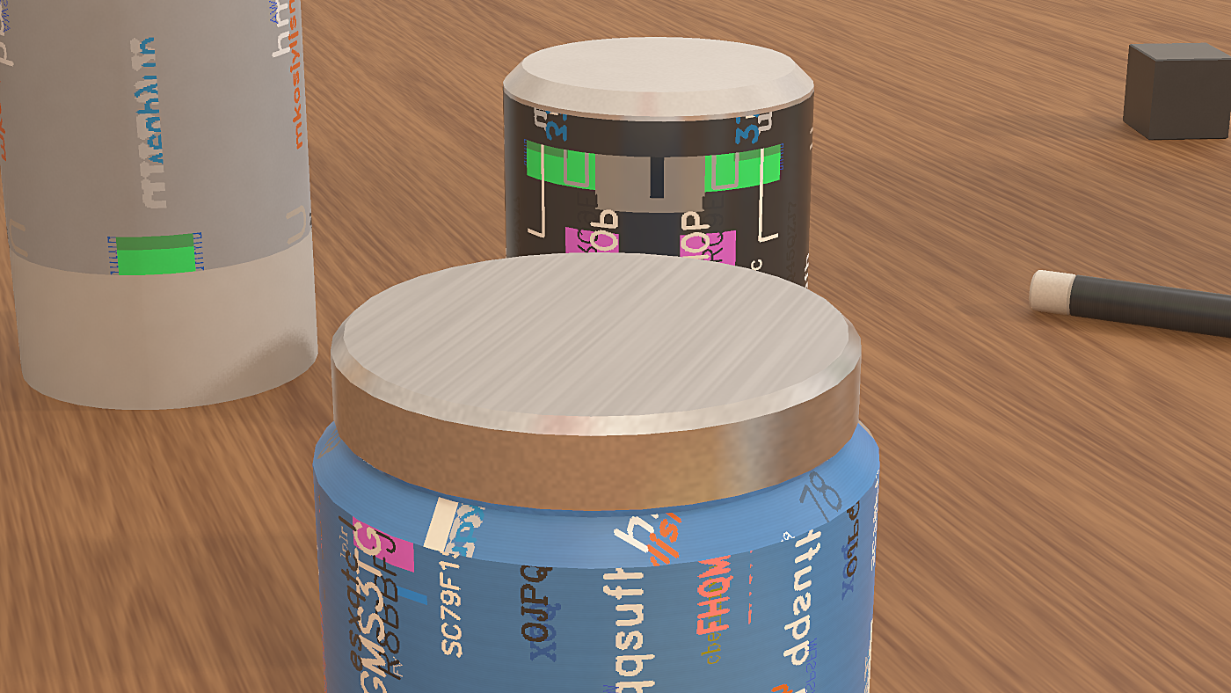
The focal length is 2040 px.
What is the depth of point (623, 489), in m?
0.277
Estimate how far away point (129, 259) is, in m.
0.563
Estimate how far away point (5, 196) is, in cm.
58.2
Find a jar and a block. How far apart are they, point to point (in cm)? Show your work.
Jar: pixel (596, 484), depth ≈ 27.6 cm
Block: pixel (1178, 91), depth ≈ 87.6 cm
Difference across the image ≈ 27.6 cm
Depth difference = 87.6 − 27.6 = 60.0 cm
Straight-line distance = √(difference across the image² + depth difference²) = √(27.6² + 60.0²) = 66.0 cm
